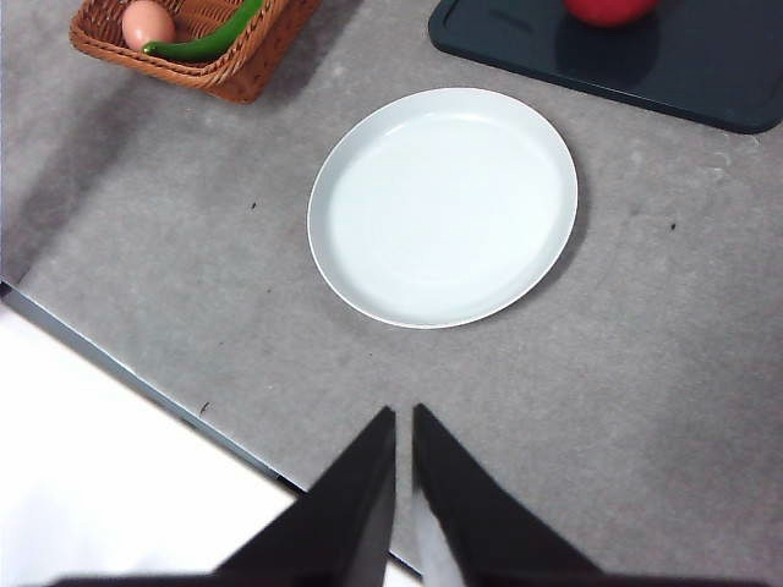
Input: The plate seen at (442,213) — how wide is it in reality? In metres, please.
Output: approx. 0.185 metres
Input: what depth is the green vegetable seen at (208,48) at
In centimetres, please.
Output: approx. 44.8 centimetres
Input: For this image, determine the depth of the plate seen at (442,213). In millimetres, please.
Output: approx. 386 millimetres
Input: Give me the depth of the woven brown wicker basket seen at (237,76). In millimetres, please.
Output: approx. 435 millimetres
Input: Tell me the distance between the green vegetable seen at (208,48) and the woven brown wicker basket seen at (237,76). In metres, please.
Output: approx. 0.041 metres
